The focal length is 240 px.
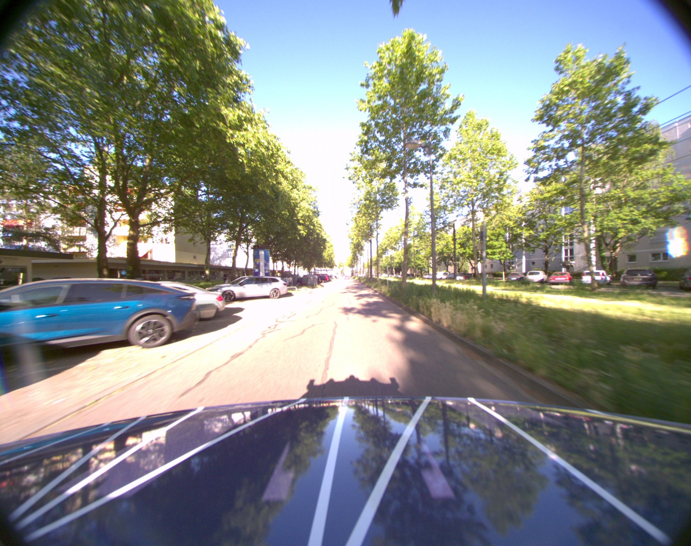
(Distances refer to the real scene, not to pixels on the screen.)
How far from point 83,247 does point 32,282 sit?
26735 millimetres

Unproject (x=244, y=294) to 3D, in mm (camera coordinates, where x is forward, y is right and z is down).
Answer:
(14149, -5993, 1075)

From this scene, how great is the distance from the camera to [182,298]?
5984 mm

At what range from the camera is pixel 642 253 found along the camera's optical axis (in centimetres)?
3537

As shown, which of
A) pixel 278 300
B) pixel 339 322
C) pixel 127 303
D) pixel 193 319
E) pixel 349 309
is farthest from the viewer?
pixel 278 300

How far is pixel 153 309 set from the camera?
5196 mm

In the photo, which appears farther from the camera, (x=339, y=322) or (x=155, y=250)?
(x=155, y=250)

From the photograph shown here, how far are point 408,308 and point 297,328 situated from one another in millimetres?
4516

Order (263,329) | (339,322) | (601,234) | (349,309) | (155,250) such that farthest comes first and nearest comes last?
(155,250), (601,234), (349,309), (339,322), (263,329)

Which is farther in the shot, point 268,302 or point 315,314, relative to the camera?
point 268,302

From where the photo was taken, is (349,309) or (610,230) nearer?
(349,309)

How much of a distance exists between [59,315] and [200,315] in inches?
149

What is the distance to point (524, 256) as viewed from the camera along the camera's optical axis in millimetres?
55751

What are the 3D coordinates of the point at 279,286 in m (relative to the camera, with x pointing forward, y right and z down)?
(15.72, -4.37, 0.67)

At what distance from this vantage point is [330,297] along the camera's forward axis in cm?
1753

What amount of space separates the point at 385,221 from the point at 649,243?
122ft

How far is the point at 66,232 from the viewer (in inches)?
1620

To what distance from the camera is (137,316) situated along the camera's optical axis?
4.98 metres

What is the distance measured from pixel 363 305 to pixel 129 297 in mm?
9412

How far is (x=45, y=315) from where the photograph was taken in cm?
424

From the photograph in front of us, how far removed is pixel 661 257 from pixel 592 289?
34401mm

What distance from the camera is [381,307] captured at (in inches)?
450

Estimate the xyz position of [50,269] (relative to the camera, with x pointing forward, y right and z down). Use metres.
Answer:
(27.39, -33.49, -0.65)
